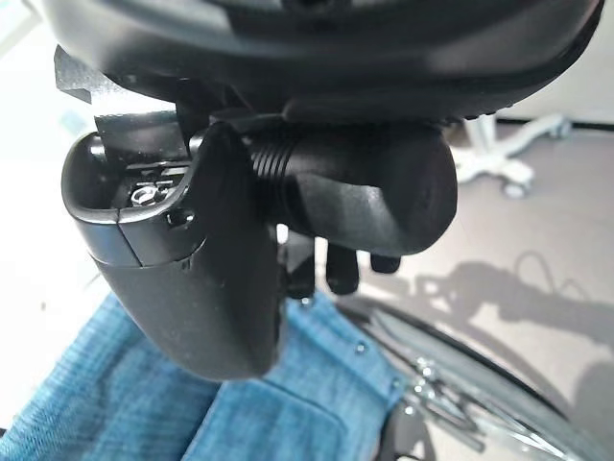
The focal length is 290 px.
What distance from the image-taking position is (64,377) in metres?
0.134

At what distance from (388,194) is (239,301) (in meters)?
0.046

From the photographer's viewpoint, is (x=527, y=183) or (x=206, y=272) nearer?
(x=206, y=272)

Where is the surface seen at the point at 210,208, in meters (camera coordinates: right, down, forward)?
(-0.020, -0.007, 0.061)

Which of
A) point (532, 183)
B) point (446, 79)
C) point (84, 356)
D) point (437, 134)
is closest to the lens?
point (446, 79)

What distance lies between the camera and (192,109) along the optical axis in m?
0.059

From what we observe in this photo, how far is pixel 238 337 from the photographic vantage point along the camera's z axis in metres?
0.082

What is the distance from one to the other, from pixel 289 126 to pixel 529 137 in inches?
40.51

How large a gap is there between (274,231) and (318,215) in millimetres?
18

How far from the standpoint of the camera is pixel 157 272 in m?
0.064

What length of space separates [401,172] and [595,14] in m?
0.045

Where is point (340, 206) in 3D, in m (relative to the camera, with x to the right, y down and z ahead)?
(0.009, -0.008, 0.074)

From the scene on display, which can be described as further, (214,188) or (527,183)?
(527,183)

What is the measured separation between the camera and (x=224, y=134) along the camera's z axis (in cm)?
6.4

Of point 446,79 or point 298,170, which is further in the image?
point 298,170

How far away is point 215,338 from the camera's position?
3.14 inches

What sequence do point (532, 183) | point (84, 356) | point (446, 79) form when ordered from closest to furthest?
1. point (446, 79)
2. point (84, 356)
3. point (532, 183)

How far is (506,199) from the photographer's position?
0.804 meters

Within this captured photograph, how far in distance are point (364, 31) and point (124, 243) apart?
0.058 metres

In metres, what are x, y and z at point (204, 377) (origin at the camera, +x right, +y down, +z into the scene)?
(-0.033, 0.044, 0.093)

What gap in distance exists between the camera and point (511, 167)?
2.695 ft

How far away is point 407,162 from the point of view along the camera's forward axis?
0.225ft
